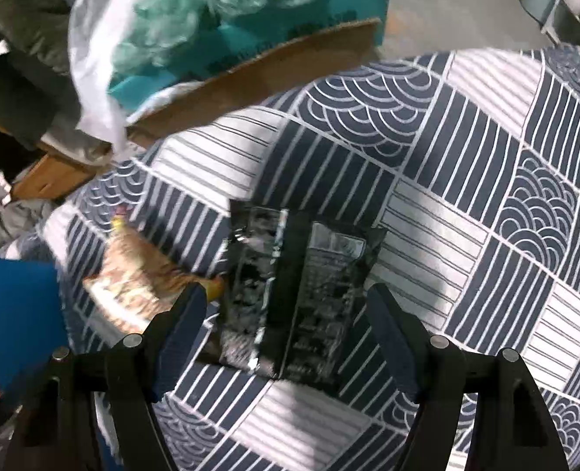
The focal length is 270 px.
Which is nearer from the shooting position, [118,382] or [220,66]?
[118,382]

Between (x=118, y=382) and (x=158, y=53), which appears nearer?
(x=118, y=382)

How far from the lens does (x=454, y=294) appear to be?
138 millimetres

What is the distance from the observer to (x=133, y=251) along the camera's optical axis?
0.132 m

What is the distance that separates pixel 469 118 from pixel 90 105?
1.270ft

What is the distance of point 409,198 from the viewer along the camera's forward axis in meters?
0.145

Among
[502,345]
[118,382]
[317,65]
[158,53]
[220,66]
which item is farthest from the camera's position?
[317,65]

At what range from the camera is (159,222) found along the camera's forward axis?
0.568 feet

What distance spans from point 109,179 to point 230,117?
0.115 m

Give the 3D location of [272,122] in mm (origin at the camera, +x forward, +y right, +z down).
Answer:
(147, -10, -66)

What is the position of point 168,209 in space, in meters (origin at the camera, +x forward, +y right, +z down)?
(0.172, -0.084, -0.017)

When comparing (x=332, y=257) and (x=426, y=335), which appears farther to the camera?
(x=332, y=257)

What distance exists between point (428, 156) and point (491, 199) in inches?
2.01

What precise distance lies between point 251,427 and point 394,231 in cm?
16.4

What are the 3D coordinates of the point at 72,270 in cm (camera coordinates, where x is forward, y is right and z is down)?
(18.5, -19.8, 3.5)

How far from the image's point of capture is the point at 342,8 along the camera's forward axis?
203 mm

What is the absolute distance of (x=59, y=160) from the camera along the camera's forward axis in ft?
1.692

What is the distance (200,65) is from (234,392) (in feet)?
0.978

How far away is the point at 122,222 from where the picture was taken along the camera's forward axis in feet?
0.445

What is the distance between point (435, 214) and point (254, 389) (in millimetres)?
159

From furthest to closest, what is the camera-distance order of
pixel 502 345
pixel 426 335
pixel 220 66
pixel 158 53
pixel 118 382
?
1. pixel 220 66
2. pixel 158 53
3. pixel 502 345
4. pixel 426 335
5. pixel 118 382

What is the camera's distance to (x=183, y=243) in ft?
0.563

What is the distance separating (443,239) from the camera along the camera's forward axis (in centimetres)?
14.1
